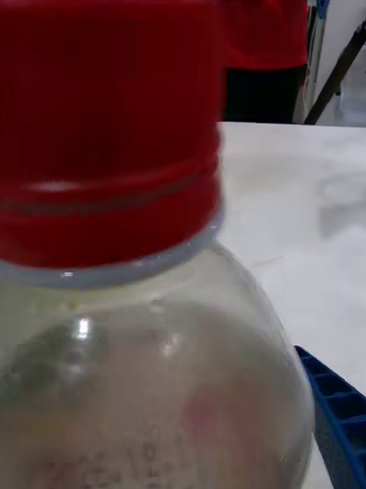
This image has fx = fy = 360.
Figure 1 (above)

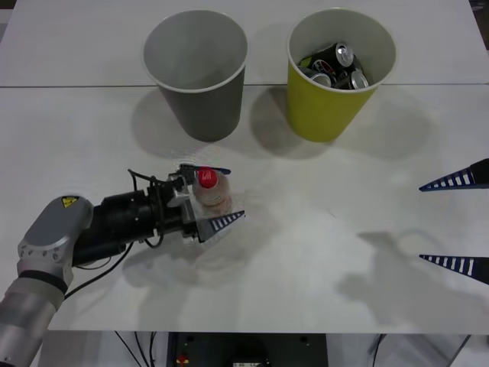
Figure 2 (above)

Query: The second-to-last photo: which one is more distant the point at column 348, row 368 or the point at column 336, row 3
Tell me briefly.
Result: That's the point at column 336, row 3.
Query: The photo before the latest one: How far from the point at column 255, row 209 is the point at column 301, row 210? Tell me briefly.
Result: They're about 54 millimeters apart.
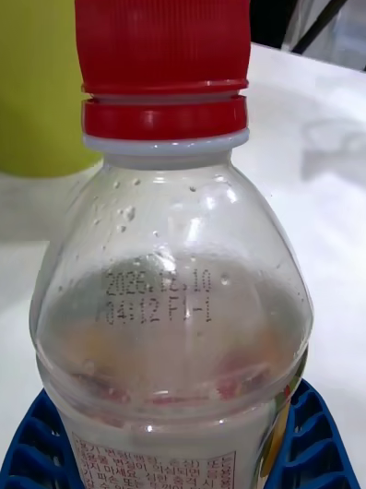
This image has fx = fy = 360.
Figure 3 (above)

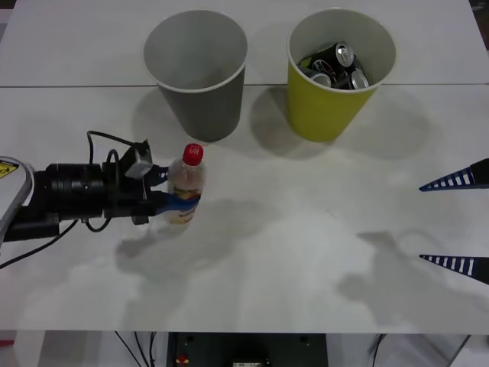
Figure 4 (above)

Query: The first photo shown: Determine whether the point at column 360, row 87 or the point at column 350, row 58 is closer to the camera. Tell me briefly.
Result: It's the point at column 350, row 58.
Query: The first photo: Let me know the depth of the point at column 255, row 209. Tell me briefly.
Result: It's 437 millimeters away.
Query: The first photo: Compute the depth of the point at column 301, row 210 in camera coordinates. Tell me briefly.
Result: Approximately 429 millimeters.
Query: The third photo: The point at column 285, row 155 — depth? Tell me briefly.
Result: 475 millimeters or so.
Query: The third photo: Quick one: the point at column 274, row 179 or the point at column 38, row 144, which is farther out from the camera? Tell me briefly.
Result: My answer is the point at column 274, row 179.
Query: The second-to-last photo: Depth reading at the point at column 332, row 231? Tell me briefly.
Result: That's 386 millimeters.
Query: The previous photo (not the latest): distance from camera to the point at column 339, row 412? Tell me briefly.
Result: 254 millimeters from the camera.
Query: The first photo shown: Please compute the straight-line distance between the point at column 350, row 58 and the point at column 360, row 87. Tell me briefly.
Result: Looks like 1116 millimeters.
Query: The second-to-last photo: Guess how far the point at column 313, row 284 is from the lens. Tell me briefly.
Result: The depth is 332 millimeters.
